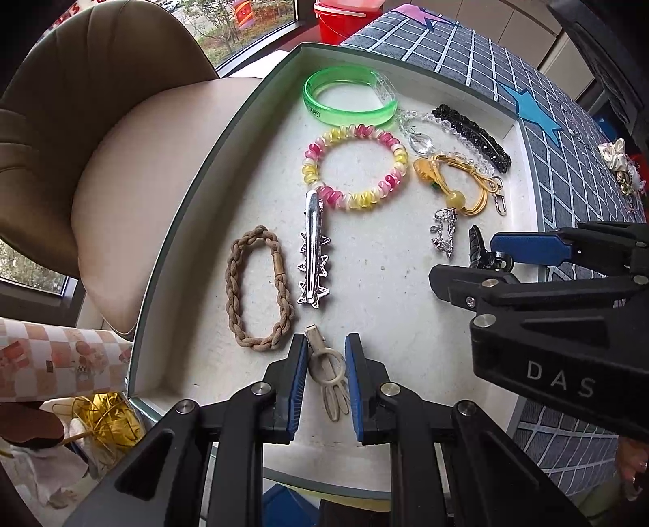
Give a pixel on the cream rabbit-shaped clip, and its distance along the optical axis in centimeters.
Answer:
(326, 371), 12.8 centimeters

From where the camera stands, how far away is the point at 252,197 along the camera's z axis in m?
0.148

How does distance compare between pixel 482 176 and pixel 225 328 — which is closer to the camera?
pixel 225 328

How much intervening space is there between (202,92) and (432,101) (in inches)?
16.49

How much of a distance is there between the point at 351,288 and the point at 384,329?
0.030 metres

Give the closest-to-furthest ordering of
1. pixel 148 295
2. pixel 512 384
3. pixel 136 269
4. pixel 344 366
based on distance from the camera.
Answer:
pixel 512 384
pixel 148 295
pixel 344 366
pixel 136 269

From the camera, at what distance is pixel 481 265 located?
5.03 inches

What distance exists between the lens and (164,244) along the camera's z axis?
0.353 ft

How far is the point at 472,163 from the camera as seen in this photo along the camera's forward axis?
0.518 ft

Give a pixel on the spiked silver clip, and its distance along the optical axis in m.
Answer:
[313,253], 0.135 m

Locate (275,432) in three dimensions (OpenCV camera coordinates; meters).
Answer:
(-0.016, 0.047, 0.063)

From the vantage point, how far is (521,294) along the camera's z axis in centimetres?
6.3

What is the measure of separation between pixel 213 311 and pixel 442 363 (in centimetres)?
13.8

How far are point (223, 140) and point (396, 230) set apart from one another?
4.67 inches

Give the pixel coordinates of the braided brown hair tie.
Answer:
(259,290)

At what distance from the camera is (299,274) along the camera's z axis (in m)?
0.138

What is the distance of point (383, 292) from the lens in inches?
5.41

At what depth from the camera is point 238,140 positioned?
13.7 centimetres

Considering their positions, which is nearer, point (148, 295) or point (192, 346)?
point (148, 295)

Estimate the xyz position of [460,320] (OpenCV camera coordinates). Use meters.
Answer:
(0.081, 0.027, 0.136)
